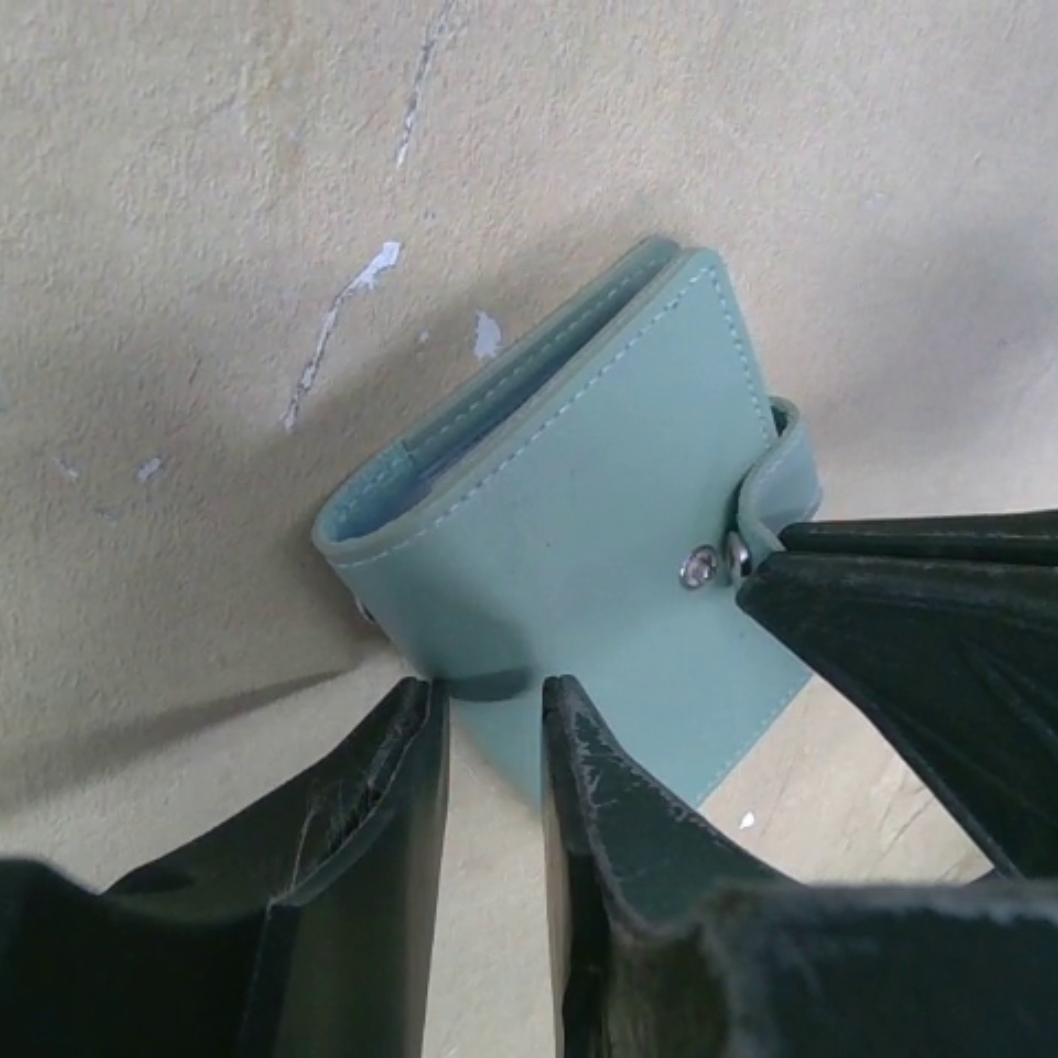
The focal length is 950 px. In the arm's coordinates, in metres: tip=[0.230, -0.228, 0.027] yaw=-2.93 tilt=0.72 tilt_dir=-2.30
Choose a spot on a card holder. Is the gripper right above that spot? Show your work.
Card holder: at (545, 538)
Spot straight below the gripper: (485, 690)
Gap right in the image ≈ 0.010 m
Gap up in the image ≈ 0.026 m
Image right, in the arm's axes = (cos(yaw), sin(yaw)) = (cos(-2.93), sin(-2.93)) = (-0.978, -0.210)
Image up, in the arm's axes = (-sin(yaw), cos(yaw)) = (0.210, -0.978)
Move = gap right × image right + gap up × image up = 0.010 × (-0.978, -0.210) + 0.026 × (0.210, -0.978) = (-0.004, -0.028) m
Target = tip + move = (0.230, -0.228) + (-0.004, -0.028) = (0.226, -0.256) m
Distance to move = √((-0.004)² + (-0.028)²) = 0.028 m
Lined up (within 0.02 m)? 0.028 ≥ 0.02, so no
